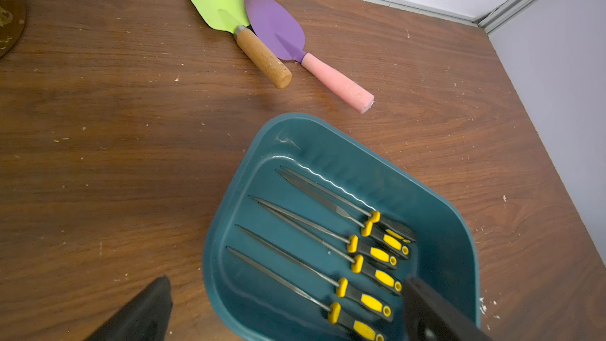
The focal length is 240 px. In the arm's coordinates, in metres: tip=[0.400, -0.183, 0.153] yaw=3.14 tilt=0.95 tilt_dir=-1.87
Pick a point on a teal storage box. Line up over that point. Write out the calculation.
Teal storage box: at (449, 240)
Where the gripper would land: (226, 272)
Gap right in the image ~ 0.223 m
Gap up in the image ~ 0.026 m
Image right, in the arm's axes = (cos(yaw), sin(yaw)) = (cos(3.14), sin(3.14)) = (-1.000, 0.002)
Image up, in the arm's axes = (-sin(yaw), cos(yaw)) = (-0.002, -1.000)
Move = gap right * image right + gap up * image up = 0.223 * (-1.000, 0.002) + 0.026 * (-0.002, -1.000) = (-0.223, -0.026) m
Target = tip + move = (0.400, -0.183) + (-0.223, -0.026) = (0.177, -0.209) m
Length of the move = sqrt((-0.223)**2 + (-0.026)**2) = 0.225 m
Lined up already (within 0.02 m)? 0.225 >= 0.02, so no
